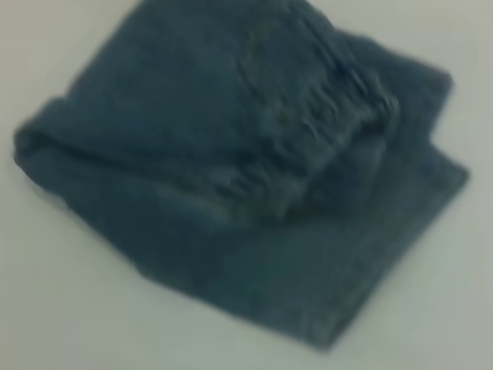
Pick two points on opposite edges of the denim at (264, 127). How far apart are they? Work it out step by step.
Actual size ≈ 22.4 cm
Edge pixels: (143, 274), (344, 32)
Size in pixels = √((344 - 143)² + (274 - 32)²) = 315 px
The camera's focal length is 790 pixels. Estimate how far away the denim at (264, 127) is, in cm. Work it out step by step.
Depth = focal length × actual size / size in pixels = 790 × 22.4 / 315 = 56.2 cm
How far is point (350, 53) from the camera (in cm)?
55.4
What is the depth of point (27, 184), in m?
0.588
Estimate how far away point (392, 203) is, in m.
0.545
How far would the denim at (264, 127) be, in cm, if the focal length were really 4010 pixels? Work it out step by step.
Depth = focal length × actual size / size in pixels = 4010 × 22.4 / 315 = 285.2 cm
